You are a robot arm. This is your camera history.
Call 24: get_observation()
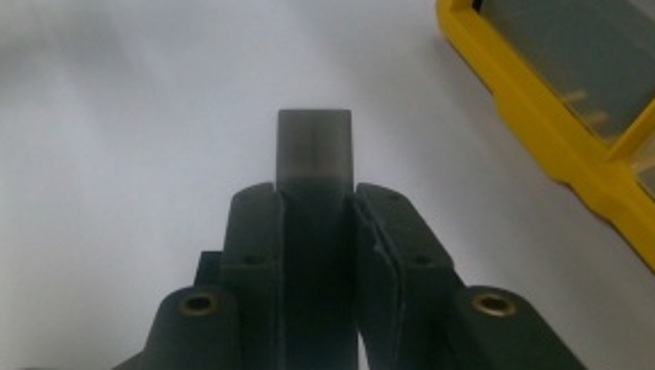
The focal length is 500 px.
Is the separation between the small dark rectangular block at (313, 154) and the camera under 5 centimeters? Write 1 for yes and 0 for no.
0

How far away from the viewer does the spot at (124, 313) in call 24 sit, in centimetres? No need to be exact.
21 centimeters

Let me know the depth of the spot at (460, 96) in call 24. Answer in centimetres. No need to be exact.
29 centimeters

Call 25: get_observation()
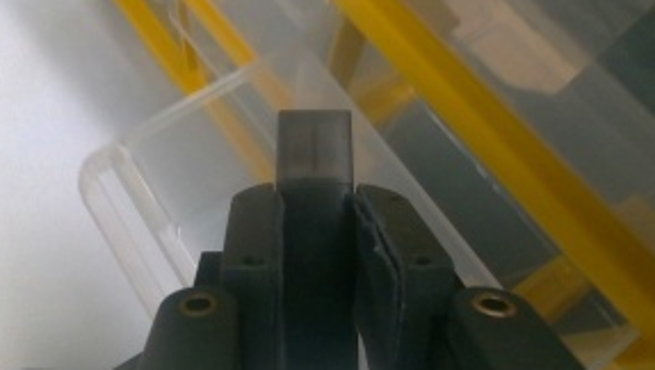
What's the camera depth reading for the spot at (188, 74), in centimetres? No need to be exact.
34 centimeters

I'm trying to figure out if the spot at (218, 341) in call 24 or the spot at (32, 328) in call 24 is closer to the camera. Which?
the spot at (218, 341) in call 24

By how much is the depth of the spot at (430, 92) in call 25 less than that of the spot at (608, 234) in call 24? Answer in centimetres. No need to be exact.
11 centimeters

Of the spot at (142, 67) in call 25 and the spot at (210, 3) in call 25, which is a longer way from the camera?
the spot at (142, 67) in call 25

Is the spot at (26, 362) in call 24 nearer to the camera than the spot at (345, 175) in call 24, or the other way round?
the spot at (345, 175) in call 24

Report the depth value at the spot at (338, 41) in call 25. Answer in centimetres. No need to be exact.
17 centimeters

